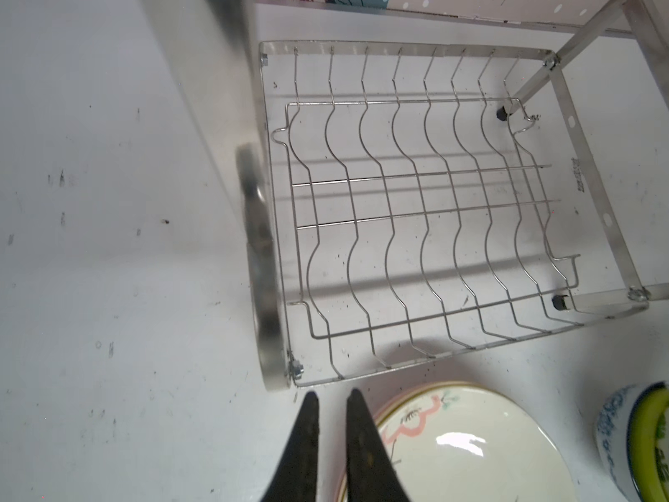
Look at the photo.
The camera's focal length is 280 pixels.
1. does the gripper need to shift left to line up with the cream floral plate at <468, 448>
No.
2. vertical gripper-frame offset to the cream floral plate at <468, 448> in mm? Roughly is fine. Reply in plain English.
Looks like 160 mm down.
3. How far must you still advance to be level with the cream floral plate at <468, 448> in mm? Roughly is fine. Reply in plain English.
That'd be 76 mm.
